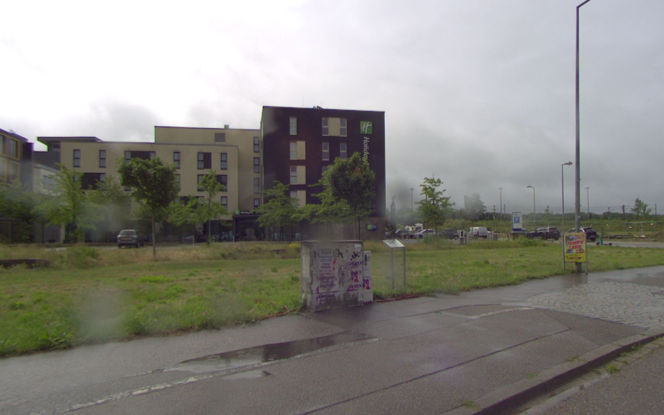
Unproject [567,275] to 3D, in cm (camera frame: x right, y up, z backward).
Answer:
(702, -195, -1353)

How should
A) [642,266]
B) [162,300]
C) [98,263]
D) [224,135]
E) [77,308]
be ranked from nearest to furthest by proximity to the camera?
[77,308], [162,300], [642,266], [98,263], [224,135]

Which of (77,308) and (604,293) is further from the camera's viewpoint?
(604,293)

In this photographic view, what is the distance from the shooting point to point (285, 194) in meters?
56.7

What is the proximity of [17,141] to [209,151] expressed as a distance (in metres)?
31.3

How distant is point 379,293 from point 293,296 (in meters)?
1.77

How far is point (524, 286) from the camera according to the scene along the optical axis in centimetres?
1112

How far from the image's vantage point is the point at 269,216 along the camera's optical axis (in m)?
49.8

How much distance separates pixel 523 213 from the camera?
45.6 meters

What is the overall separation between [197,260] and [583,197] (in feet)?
51.8

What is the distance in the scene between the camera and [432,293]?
916cm

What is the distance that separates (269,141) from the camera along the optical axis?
56687 millimetres

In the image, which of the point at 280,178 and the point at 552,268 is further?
the point at 280,178

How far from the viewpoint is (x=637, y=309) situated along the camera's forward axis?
815 centimetres

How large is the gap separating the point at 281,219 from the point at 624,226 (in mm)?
38255

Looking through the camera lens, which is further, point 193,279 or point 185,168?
point 185,168

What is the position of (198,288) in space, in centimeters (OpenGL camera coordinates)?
(-315, -184, -1080)

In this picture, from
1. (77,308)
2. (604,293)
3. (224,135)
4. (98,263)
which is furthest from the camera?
(224,135)

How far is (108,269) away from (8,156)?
64.7 m

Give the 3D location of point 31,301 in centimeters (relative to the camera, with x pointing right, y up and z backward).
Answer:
(-576, -174, -878)

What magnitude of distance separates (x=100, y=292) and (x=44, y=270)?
812cm

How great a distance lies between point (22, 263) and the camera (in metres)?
16.9

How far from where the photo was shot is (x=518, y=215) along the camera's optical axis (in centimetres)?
4549
